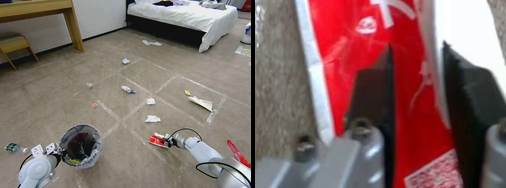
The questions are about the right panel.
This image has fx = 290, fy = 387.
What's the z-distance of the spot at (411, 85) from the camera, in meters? 0.128 meters.
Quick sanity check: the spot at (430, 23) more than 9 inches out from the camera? No.
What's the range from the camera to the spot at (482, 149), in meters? 0.088 meters.
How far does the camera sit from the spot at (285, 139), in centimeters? 14.9 centimeters.
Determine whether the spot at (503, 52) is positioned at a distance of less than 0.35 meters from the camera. Yes.
